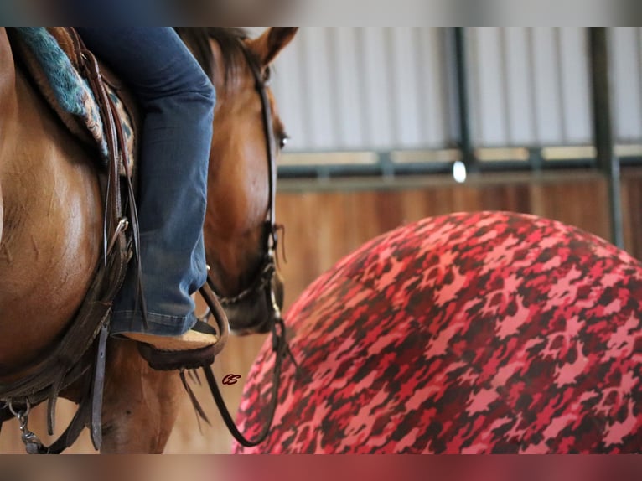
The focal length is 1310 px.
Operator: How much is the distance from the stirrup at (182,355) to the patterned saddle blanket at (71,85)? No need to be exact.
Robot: About 0.7 metres.
